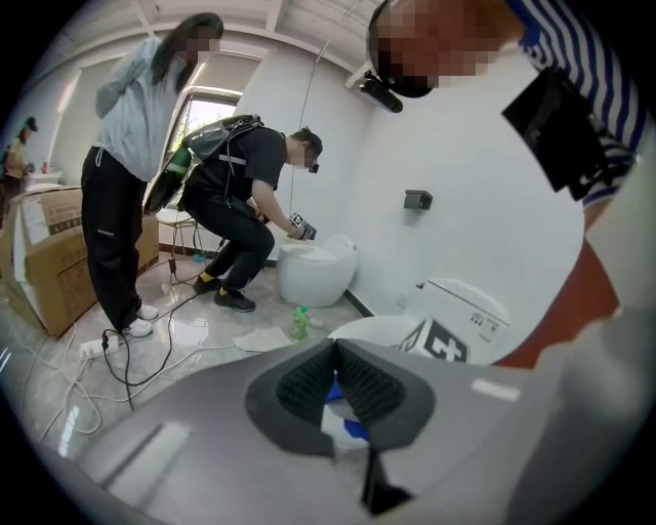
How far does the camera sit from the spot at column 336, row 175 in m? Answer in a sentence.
Looking through the camera, the spot at column 336, row 175 is about 1.76 m away.

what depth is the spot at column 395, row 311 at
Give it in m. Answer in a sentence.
The spot at column 395, row 311 lies at roughly 1.12 m from the camera.

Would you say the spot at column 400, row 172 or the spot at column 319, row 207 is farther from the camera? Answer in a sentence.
Depth comparison of the spot at column 400, row 172 and the spot at column 319, row 207: the farther is the spot at column 319, row 207.

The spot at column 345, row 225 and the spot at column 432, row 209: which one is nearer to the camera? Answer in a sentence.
Weighing the spot at column 345, row 225 against the spot at column 432, row 209 for camera distance, the nearer is the spot at column 432, row 209.

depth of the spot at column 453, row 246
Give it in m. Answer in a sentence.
Looking through the camera, the spot at column 453, row 246 is about 0.80 m away.

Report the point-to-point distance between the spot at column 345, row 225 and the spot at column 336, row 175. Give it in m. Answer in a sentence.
The real-world distance between the spot at column 345, row 225 and the spot at column 336, row 175 is approximately 0.63 m.

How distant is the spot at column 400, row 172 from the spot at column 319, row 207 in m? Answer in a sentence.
In the real scene, the spot at column 319, row 207 and the spot at column 400, row 172 are separated by 0.99 m, point to point.

